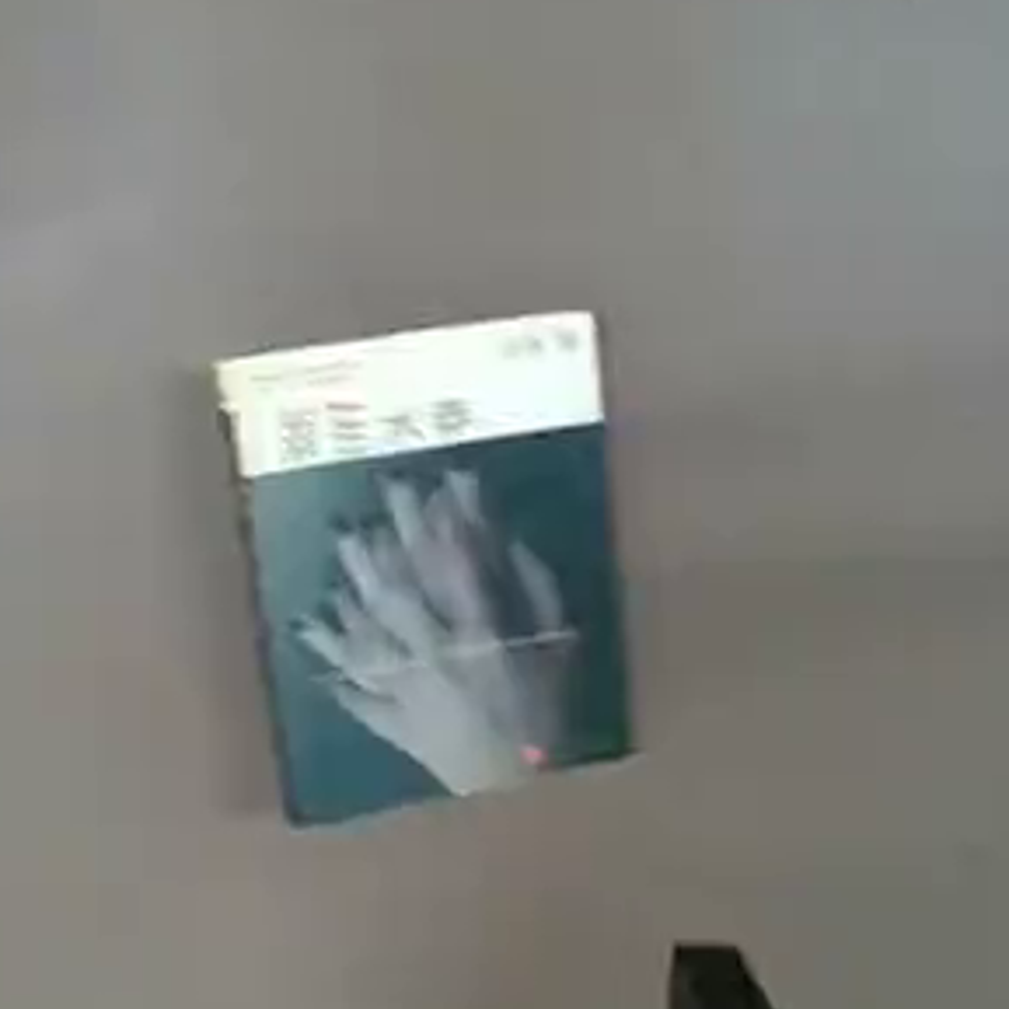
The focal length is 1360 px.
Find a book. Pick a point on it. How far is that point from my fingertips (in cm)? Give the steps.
Where the fingertips would meet: at (280, 965), depth ≈ 15.6 cm
Book: at (420, 469), depth ≈ 59.4 cm
Forward = object depth - fingertip depth = 59.4 - 15.6 = 43.8 cm
Right of the fingertips ≈ 3.8 cm
Down from the fingertips ≈ -7.5 cm
Straight-line distance = √(forward² + right² + down²) = √(43.8² + 3.8² + (-7.5)²) = 44.6 cm
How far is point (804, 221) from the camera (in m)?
0.60
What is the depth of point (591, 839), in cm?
65.4
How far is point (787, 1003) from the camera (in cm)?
67.0
